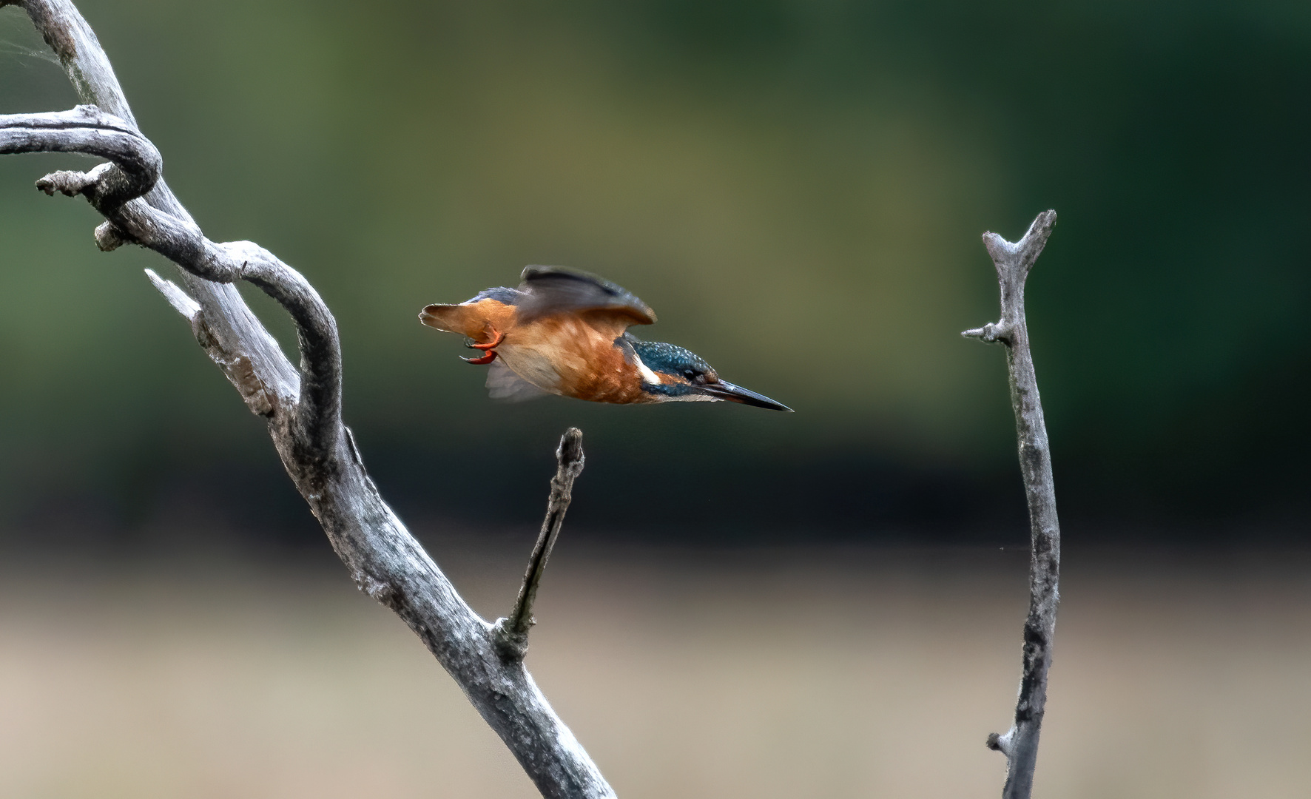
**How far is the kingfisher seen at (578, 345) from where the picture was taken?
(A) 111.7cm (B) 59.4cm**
B

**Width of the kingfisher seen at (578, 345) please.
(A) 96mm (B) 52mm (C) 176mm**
B

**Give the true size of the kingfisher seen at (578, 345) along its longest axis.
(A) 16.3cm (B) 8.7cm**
A

